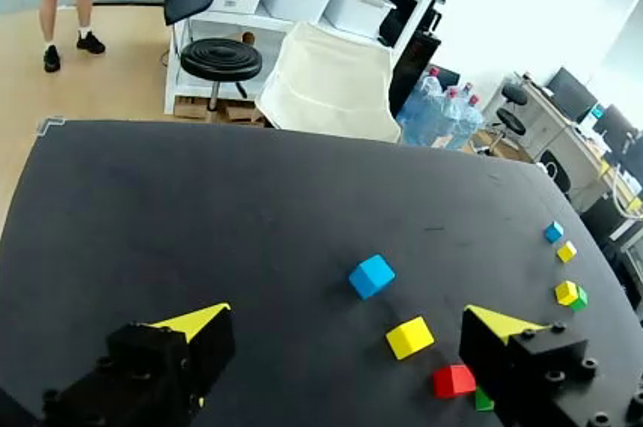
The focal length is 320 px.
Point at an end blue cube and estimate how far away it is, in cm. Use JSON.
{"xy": [372, 274], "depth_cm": 31.1}
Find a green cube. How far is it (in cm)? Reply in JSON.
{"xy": [479, 402], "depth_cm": 26.9}
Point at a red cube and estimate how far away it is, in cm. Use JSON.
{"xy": [454, 382], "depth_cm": 25.6}
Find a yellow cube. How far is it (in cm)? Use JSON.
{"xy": [410, 337], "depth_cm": 27.6}
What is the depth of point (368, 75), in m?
1.33
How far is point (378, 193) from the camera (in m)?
0.45
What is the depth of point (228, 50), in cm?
107.8
